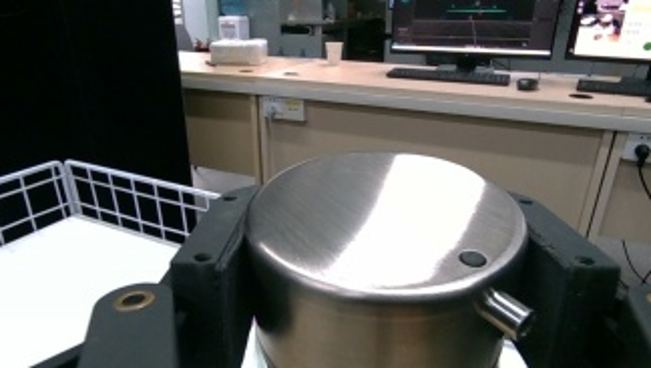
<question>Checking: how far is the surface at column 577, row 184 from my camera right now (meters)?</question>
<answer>1.32 metres.</answer>
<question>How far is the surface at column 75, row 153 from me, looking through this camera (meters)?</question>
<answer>1.41 metres.</answer>
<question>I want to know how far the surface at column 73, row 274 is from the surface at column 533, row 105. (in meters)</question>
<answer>1.28 metres.</answer>
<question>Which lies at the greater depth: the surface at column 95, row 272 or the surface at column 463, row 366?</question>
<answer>The surface at column 95, row 272.</answer>
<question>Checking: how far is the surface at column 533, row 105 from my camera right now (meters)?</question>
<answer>1.27 metres.</answer>
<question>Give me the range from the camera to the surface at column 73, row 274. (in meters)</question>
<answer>0.31 metres.</answer>
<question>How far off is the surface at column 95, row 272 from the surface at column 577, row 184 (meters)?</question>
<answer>1.38 metres.</answer>
